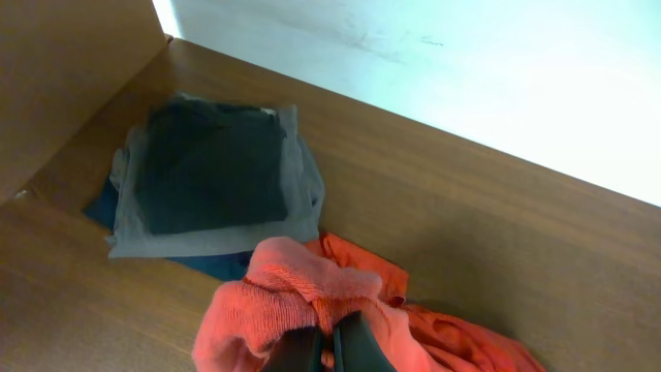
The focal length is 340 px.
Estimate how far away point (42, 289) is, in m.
0.449
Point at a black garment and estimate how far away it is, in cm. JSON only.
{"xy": [208, 187], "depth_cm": 43.4}
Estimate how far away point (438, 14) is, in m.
0.493
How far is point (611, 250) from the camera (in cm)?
56.5
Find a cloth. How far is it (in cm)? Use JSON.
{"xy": [134, 242], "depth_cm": 41.0}
